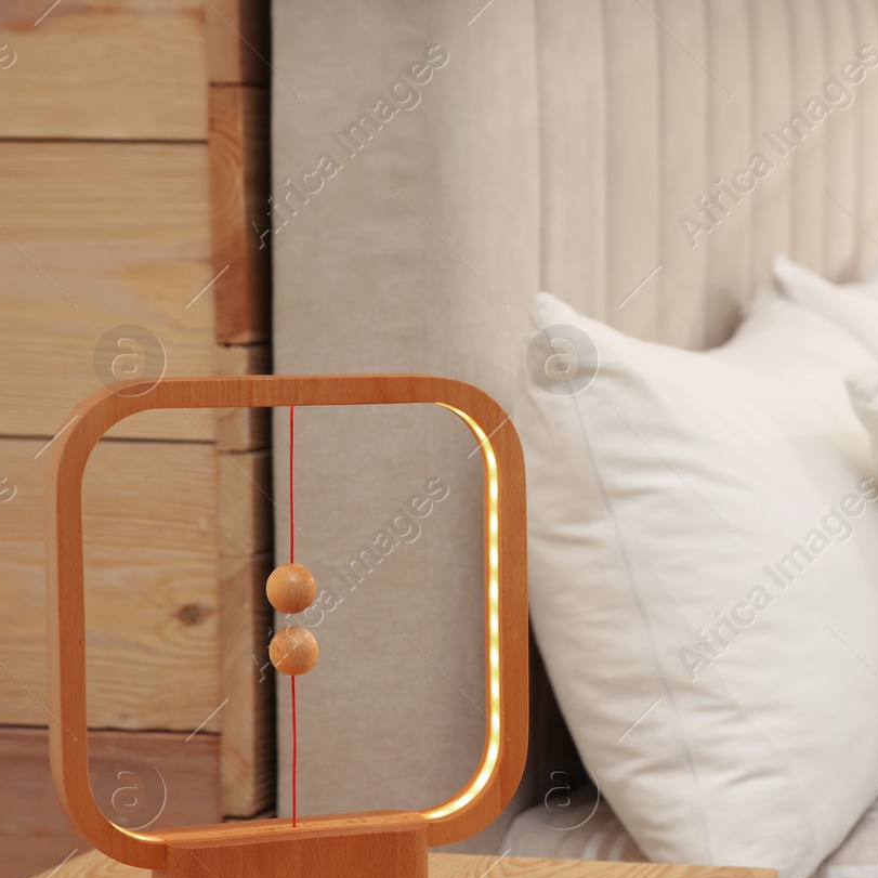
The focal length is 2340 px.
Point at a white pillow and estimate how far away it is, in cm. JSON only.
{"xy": [730, 589], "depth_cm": 157.3}
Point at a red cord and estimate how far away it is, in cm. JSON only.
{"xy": [293, 558], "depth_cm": 142.5}
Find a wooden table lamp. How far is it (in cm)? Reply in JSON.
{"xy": [297, 852], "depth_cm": 125.4}
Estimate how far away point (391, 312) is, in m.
1.57
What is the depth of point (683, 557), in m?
1.57
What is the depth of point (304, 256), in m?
1.57
